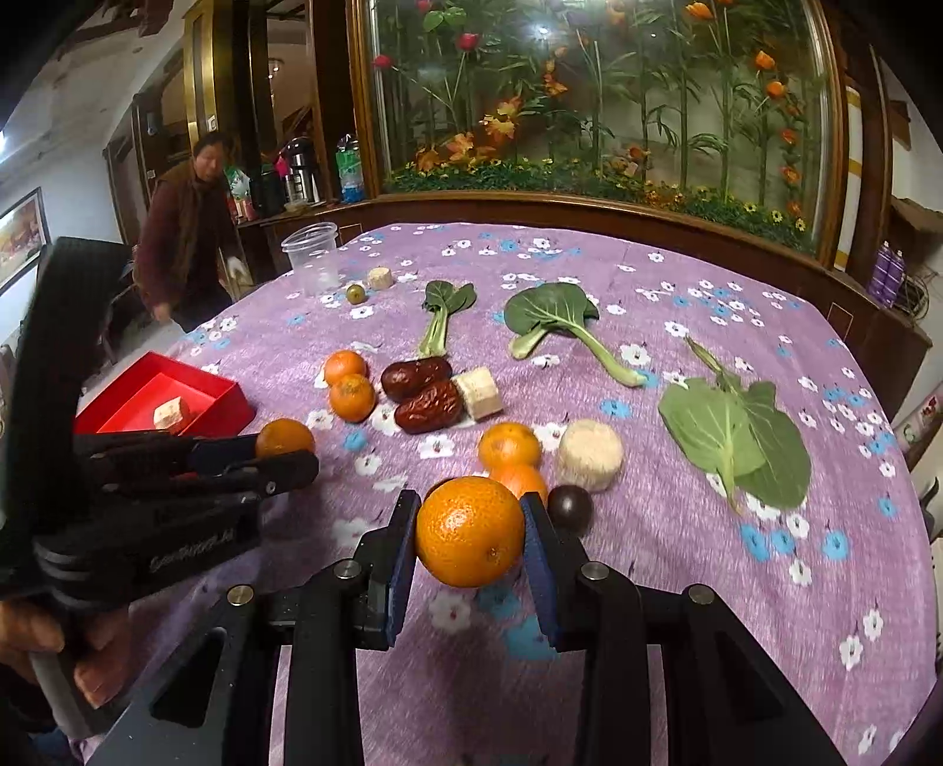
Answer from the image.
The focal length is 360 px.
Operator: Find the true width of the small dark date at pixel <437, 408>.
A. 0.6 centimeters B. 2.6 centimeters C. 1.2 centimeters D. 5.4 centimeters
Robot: B
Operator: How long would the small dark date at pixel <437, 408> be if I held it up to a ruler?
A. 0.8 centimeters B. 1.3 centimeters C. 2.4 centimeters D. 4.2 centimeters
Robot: D
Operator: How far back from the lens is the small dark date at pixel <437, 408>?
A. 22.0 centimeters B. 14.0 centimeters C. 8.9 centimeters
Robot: A
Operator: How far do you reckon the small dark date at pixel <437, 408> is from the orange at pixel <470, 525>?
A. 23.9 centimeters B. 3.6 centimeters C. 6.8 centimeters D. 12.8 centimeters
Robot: D
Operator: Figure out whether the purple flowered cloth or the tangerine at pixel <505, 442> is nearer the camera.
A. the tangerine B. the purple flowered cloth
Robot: B
